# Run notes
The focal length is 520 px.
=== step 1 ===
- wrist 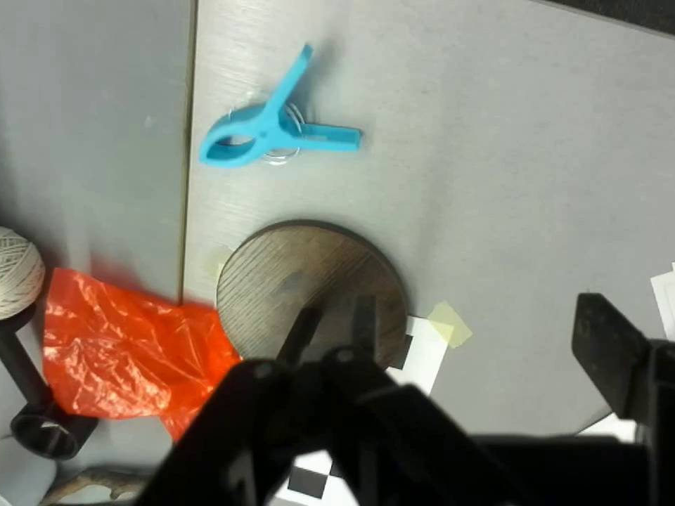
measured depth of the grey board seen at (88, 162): 453 millimetres
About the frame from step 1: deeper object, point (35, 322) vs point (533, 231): Point (35, 322)
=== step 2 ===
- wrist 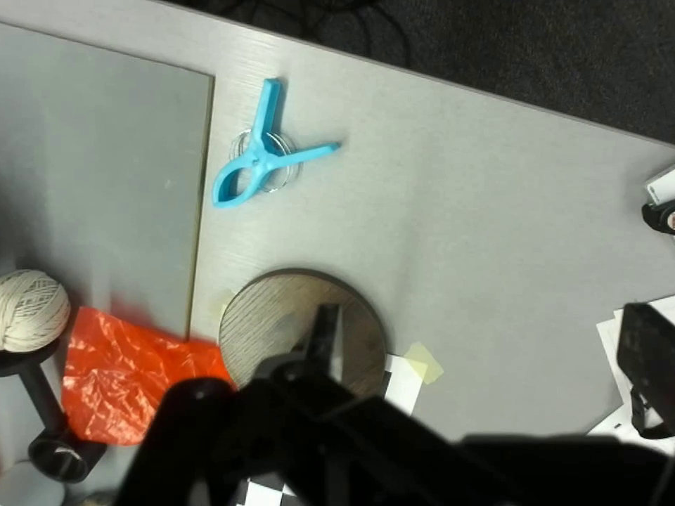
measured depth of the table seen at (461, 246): 462 millimetres
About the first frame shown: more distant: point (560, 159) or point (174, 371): Point (174, 371)
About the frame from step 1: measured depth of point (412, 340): 466 millimetres
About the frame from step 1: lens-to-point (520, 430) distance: 490 millimetres
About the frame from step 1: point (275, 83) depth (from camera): 393 millimetres
